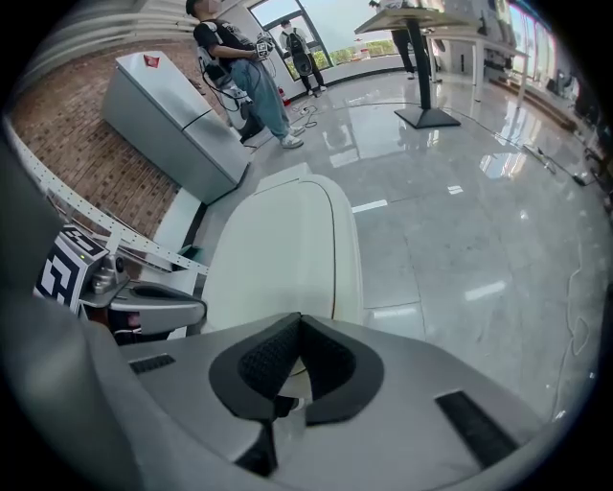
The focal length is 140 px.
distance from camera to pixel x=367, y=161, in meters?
That's 0.696 meters.

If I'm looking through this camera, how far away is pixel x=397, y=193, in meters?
0.545 meters or so.

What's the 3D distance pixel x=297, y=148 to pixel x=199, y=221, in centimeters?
I'd say 117.9 centimeters.

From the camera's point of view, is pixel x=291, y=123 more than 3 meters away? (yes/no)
No

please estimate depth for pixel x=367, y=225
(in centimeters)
That's 54.7 centimeters.

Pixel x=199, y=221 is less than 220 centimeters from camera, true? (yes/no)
Yes

